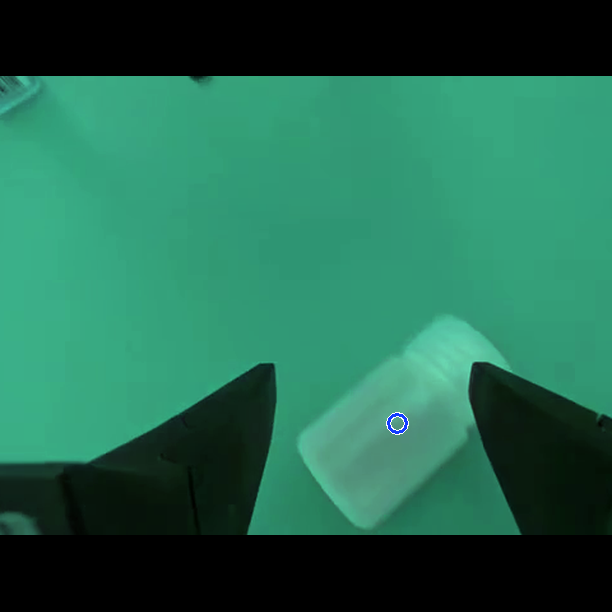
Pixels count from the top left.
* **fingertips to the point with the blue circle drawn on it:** 2.2 centimetres
